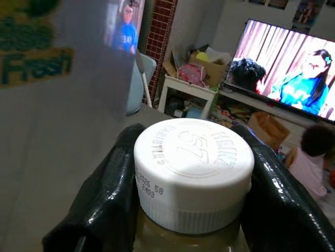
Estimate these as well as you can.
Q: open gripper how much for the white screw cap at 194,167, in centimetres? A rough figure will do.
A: 3 centimetres.
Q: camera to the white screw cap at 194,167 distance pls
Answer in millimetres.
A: 59 millimetres.
